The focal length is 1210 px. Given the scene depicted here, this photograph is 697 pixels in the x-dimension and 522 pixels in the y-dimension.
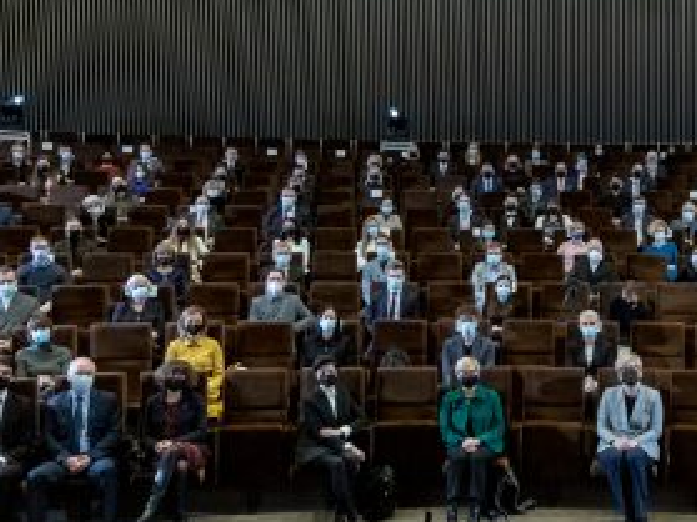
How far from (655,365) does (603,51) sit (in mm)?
9505

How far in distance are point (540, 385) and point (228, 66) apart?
34.6 feet

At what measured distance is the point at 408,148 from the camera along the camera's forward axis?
14.7 m

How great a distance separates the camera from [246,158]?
14.1 m

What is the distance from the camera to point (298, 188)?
466 inches

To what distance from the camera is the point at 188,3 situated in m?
16.2

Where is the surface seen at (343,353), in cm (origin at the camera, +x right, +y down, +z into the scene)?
(-1, 57, 752)

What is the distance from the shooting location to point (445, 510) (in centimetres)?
652

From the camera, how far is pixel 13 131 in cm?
1466

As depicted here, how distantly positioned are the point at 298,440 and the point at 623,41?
11.0m

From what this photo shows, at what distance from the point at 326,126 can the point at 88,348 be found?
30.4 ft

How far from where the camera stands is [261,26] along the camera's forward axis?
1634 centimetres

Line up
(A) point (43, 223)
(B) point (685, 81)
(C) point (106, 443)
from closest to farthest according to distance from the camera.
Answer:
(C) point (106, 443), (A) point (43, 223), (B) point (685, 81)

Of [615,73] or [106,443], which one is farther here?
[615,73]

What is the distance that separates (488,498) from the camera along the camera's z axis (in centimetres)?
656

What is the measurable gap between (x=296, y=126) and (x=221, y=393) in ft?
32.6

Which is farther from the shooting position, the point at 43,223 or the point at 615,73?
the point at 615,73

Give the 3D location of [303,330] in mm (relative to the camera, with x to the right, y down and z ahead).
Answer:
(-255, 446, 7871)

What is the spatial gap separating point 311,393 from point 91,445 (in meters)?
1.09

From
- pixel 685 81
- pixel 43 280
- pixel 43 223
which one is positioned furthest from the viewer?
pixel 685 81

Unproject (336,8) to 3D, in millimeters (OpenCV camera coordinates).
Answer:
(-105, -3330, 16309)

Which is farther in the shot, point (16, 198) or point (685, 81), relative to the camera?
point (685, 81)

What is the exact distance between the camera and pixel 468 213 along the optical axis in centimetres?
1114
